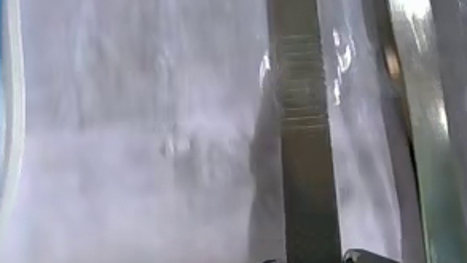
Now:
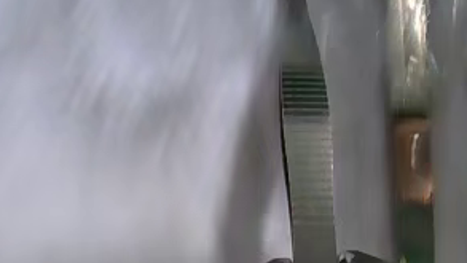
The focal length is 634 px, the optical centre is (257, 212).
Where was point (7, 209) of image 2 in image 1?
out of view
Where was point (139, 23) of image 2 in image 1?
[224, 58]
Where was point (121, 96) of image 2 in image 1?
[216, 142]
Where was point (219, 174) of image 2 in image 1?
hidden
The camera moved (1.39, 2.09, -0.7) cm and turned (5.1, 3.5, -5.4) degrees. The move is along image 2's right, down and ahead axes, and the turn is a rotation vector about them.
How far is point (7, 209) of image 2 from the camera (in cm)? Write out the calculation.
Match in image 1: out of view, so can't triangulate
Depth ≈ 12.6 cm
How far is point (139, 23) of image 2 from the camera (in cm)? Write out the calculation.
Match in image 1: (224, 58)
Lens distortion: small
With the camera's turn undone = (224, 58) rotated by (-5.1, -3.5, 5.4) degrees = (198, 112)
Disparity in y = 112 − 23 = 89 px
Pixels from centre = 112 − 212 = -100 px
Depth = (focal length × move down − pixels from centre × move ahead) / disparity = (634 × 2.09 − (-100) × (-0.7)) / 89 = (1325.06 − 70) / 89 = 1255.06 / 89 = 14.1 cm
